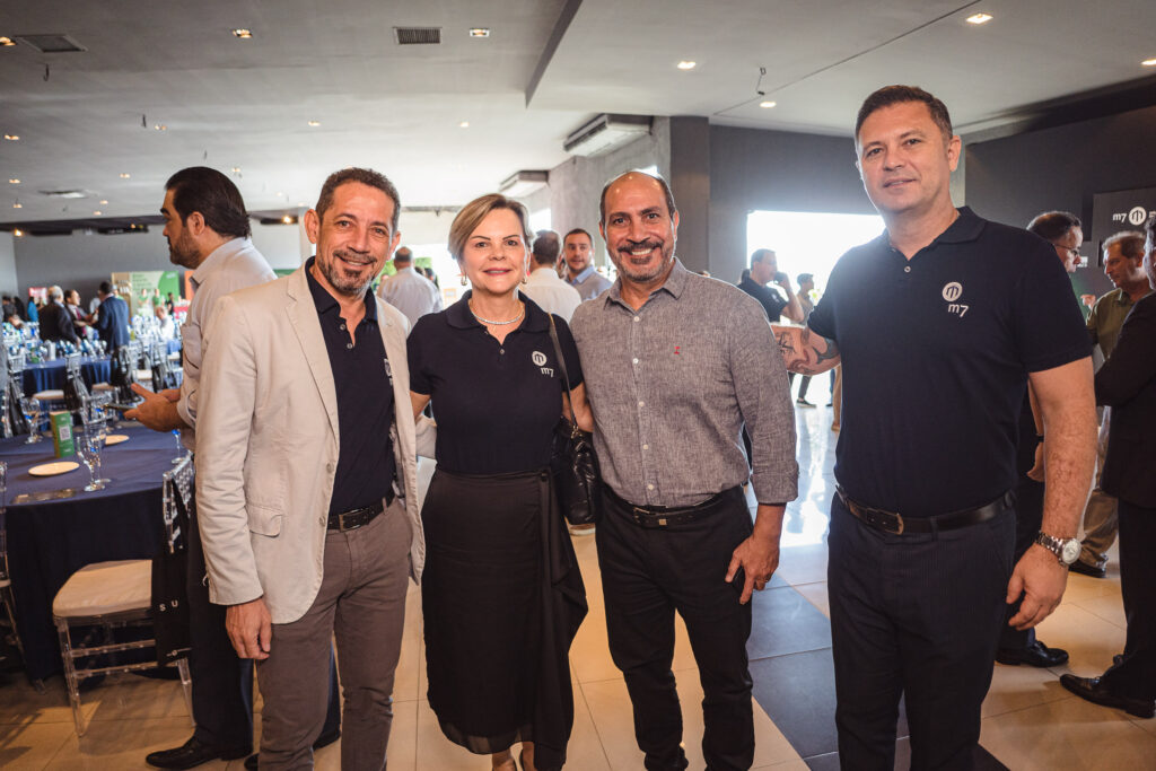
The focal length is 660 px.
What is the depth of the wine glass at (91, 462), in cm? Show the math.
Edge pixels: (89, 425), (92, 492)
Physical size ≈ 29.0 cm
Size in pixels = √((92 − 89)² + (492 − 425)²) = 67 px
Depth = focal length × physical size / size in pixels = 660 × 29.0 / 67 = 285.7 cm
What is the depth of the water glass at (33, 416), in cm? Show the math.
Edge pixels: (31, 397), (34, 442)
Physical size ≈ 26.2 cm
Size in pixels = √((34 − 31)² + (442 − 397)²) = 45 px
Depth = focal length × physical size / size in pixels = 660 × 26.2 / 45 = 384.3 cm
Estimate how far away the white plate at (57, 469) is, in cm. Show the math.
Edge pixels: (28, 473), (79, 464)
Physical size ≈ 24.5 cm
Size in pixels = √((79 − 28)² + (473 − 464)²) = 52 px
Depth = focal length × physical size / size in pixels = 660 × 24.5 / 52 = 311.0 cm
